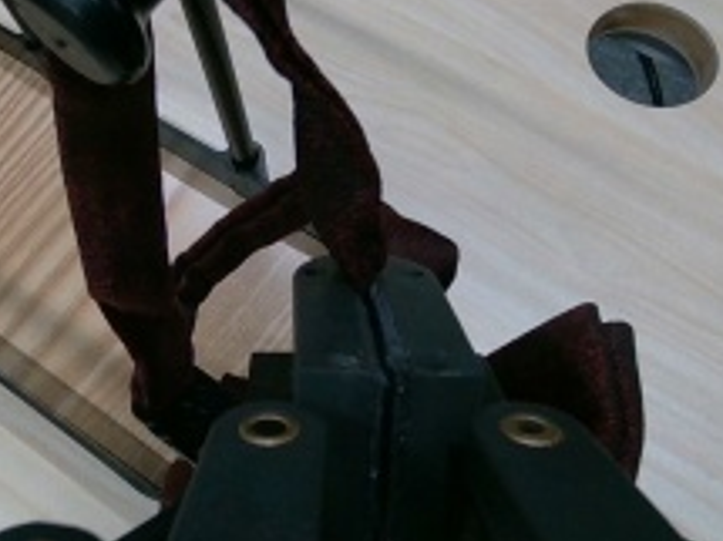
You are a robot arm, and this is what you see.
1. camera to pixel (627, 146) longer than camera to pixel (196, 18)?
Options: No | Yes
Yes
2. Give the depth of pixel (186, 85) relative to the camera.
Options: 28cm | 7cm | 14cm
28cm
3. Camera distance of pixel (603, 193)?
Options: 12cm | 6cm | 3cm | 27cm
27cm
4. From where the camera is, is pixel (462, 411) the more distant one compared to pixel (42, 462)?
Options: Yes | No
No
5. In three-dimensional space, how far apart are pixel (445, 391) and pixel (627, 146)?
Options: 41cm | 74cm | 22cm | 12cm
22cm
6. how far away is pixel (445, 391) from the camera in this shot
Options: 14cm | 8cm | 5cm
8cm
